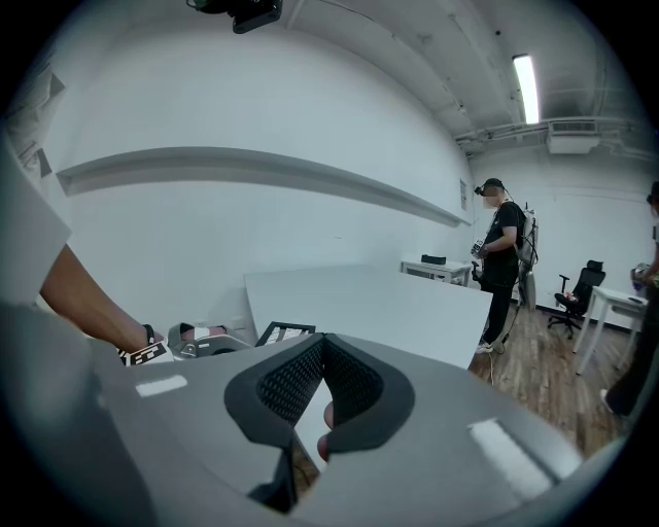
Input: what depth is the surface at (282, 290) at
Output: Maybe 62.8 centimeters.
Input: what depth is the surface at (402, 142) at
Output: Maybe 124.6 centimeters.
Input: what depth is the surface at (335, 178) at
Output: Maybe 112.7 centimeters.
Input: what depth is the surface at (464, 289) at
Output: Maybe 63.0 centimeters.
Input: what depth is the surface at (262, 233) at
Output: Maybe 94.2 centimeters.
